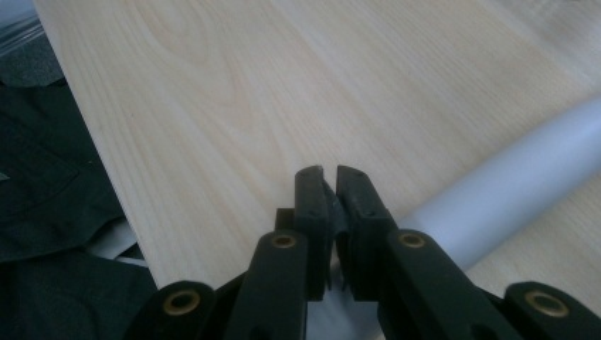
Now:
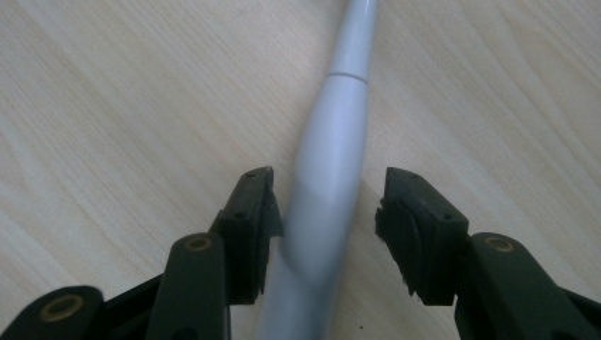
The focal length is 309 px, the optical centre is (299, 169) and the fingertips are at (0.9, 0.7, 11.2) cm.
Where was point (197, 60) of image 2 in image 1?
[459, 97]
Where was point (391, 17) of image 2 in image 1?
out of view
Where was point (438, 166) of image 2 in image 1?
out of view
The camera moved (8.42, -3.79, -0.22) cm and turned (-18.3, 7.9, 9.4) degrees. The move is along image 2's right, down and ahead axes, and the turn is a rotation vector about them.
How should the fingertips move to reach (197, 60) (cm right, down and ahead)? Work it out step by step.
Match in image 1: (459, 97)
Lens distortion: small
Without the rotation = (459, 97) rotated by (18.3, -7.9, -9.4) degrees = (404, -37)
Disparity in x = 404 − 197 = 207 px
Pixels from centre = 404 − 299 = 105 px
Depth = (focal length × move right − pixels from centre × move ahead) ÷ disparity = (309 × 8.42 − 105 × (-0.22)) ÷ 207 = (2601.78 − (-23.1)) ÷ 207 = 2624.88 ÷ 207 = 12.7 cm
Right of the camera = (x − centre x) × depth ÷ focal length = (197 − 299) × 12.7 ÷ 309 = -4.2 cm
Down from the camera = (y − centre y) × depth ÷ focal length = (60 − 169) × 12.7 ÷ 309 = -4.5 cm
From the fingertips = (right, down, depth) − fingertips = (-4.2, -4.5, 12.7) − (0.9, 0.7, 11.2) = (-5.1, -5.2, 1.5) cm
If I closed now, would that point be between the fingertips? no
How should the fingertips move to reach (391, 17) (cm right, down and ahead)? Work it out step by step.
Match in image 1: out of view, so can't triangulate
Depth by eye ≈ 12.8 cm
Right of the camera = (x − centre x) × depth ÷ focal length = (391 − 299) × 12.8 ÷ 309 = 3.8 cm
Down from the camera = (y − centre y) × depth ÷ focal length = (17 − 169) × 12.8 ÷ 309 = -6.3 cm
From the fingertips = (right, down, depth) − fingertips = (3.8, -6.3, 12.8) − (0.9, 0.7, 11.2) = (2.9, -7.0, 1.6) cm
If I closed now, would that point be between the fingertips? no
